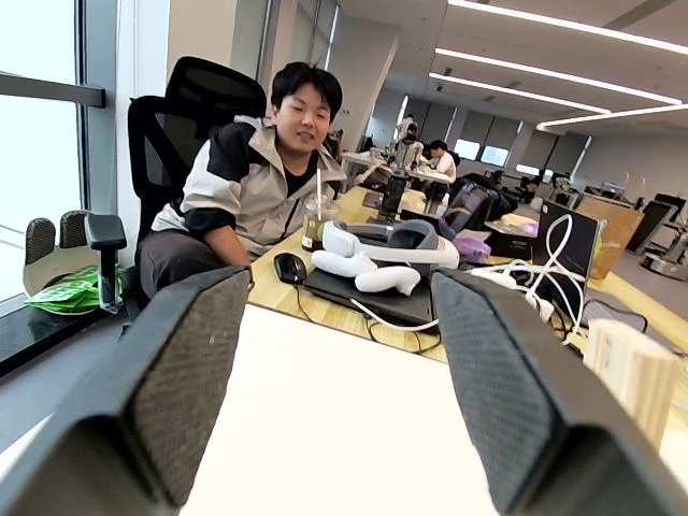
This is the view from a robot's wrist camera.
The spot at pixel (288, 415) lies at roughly 35 centimeters from the camera.
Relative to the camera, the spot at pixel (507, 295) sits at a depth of 7 centimeters.
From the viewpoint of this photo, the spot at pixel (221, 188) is 91 centimeters away.
